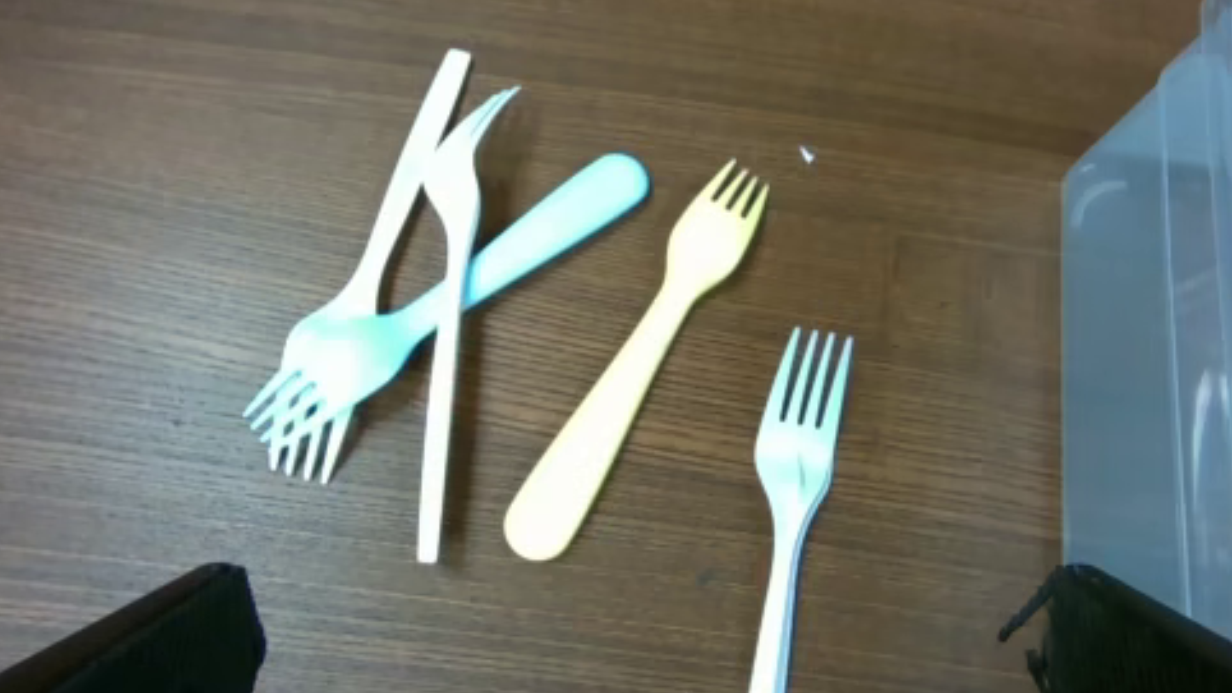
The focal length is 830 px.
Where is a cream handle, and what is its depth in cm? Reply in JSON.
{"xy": [548, 510], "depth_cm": 26.6}
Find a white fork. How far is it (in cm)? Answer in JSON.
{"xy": [798, 428], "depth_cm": 28.2}
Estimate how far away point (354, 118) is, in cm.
30.9
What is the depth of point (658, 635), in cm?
25.9
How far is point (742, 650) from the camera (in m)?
0.260
